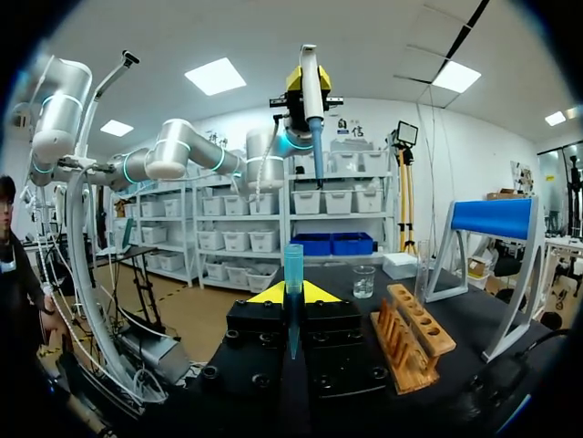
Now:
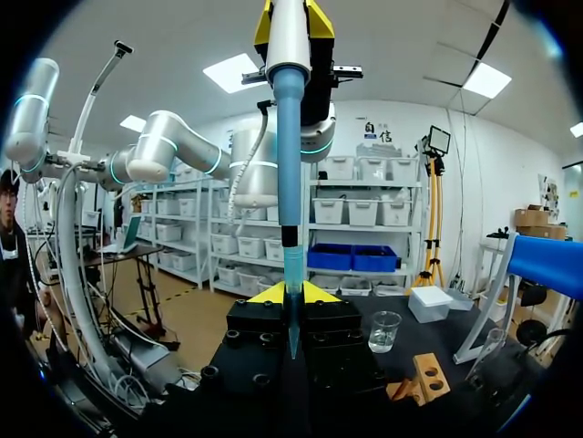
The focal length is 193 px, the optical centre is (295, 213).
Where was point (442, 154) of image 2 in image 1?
[410, 146]
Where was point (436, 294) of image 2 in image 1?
[405, 257]
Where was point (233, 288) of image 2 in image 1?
[222, 283]
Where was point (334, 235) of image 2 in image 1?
[313, 224]
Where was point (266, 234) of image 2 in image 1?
[250, 228]
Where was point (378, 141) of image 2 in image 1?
[350, 136]
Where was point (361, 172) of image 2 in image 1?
[335, 165]
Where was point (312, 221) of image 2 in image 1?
[293, 212]
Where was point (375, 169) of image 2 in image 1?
[348, 162]
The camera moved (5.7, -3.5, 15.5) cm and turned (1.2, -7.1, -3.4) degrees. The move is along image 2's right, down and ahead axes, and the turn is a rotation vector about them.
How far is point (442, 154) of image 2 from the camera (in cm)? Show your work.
In image 1: (410, 146)
Lens distortion: too large to triangulate
Depth by eye ≈ 137.3 cm
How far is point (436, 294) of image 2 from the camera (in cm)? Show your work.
In image 1: (405, 257)
Lens distortion: too large to triangulate
Depth by eye ≈ 42.4 cm
